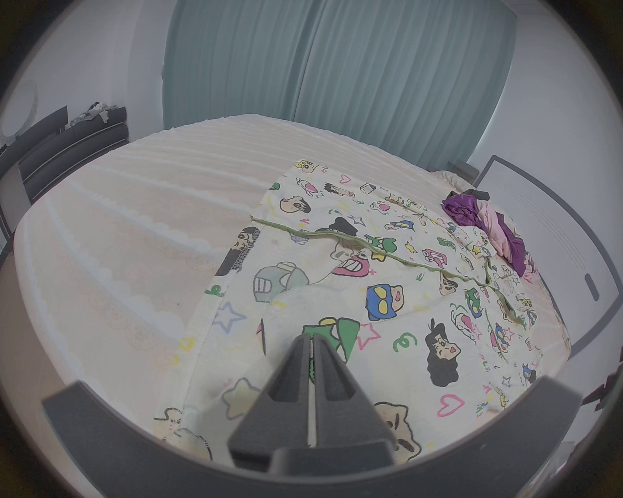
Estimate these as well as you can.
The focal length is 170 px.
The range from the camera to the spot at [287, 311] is 116 mm.
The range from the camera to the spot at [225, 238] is 158 mm.
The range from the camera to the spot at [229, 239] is 158 mm.
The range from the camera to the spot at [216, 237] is 156 mm.
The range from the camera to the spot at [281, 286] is 132 mm.
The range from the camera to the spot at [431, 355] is 114 mm.
